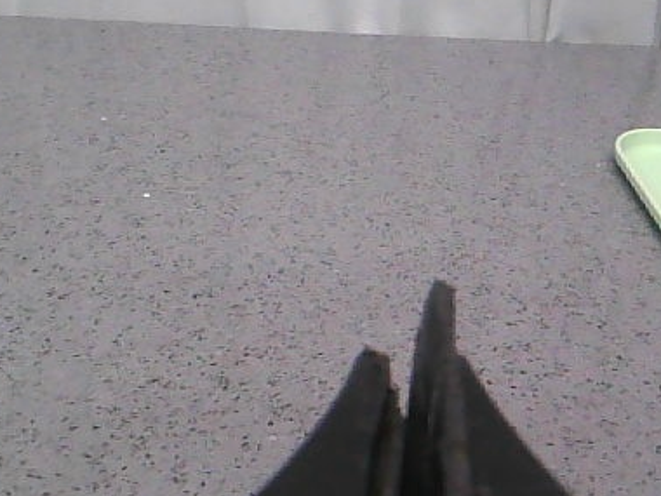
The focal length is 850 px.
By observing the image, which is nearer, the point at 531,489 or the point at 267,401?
the point at 531,489

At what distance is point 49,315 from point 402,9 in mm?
441

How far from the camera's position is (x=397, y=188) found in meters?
0.510

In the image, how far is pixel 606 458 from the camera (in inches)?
13.15

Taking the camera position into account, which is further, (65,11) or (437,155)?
(65,11)

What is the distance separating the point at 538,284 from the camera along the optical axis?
430mm

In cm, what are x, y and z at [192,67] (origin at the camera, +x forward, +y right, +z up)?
(65.2, -10.3, 13.6)

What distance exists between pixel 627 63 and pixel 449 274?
1.214 ft

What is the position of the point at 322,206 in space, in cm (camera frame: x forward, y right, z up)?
(49.0, -0.4, 2.4)

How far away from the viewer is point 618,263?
1.472 feet

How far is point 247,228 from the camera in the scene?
467mm

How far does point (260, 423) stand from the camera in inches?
13.73

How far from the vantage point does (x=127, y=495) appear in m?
0.320

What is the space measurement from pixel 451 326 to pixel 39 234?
371mm

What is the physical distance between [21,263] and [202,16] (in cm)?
35.5

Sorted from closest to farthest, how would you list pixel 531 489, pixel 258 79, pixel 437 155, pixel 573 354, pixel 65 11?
pixel 531 489, pixel 573 354, pixel 437 155, pixel 258 79, pixel 65 11

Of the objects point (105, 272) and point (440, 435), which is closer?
point (440, 435)

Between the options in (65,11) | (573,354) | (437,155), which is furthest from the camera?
(65,11)

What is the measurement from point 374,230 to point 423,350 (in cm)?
34.0

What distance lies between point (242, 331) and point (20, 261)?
4.83 inches

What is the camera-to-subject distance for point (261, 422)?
350 millimetres

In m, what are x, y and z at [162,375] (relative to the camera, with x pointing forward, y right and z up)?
(0.372, -0.070, -0.053)

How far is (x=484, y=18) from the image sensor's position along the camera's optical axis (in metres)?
0.730
